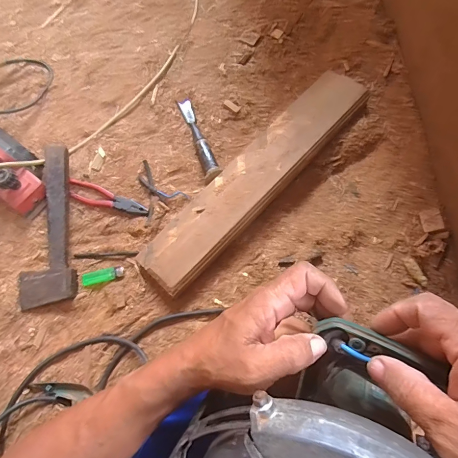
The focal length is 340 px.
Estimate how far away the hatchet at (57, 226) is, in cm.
70.1
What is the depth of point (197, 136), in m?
0.763
